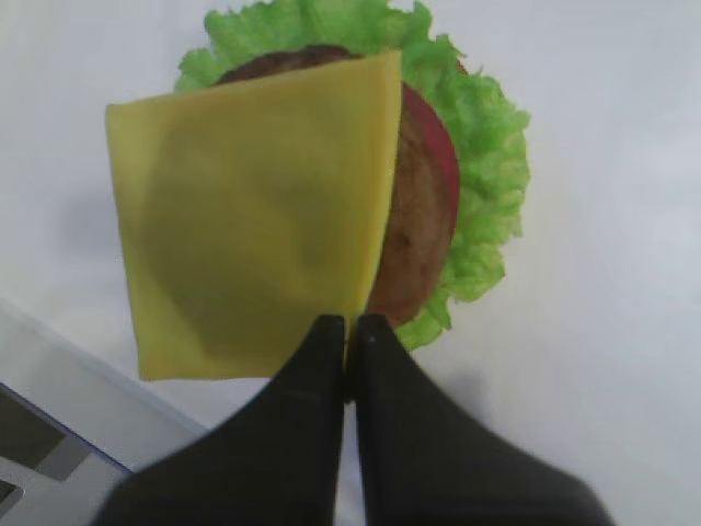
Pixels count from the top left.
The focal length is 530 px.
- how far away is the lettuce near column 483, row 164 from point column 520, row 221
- 3 cm
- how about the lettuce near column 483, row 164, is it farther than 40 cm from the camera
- No
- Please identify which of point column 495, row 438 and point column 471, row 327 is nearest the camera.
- Point column 495, row 438
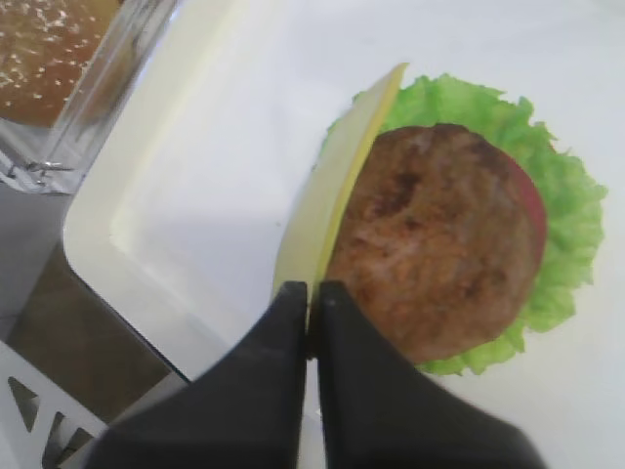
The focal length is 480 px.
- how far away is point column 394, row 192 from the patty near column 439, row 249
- 3 cm
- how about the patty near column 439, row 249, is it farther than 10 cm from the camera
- Yes
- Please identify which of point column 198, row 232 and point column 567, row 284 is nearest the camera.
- Point column 567, row 284
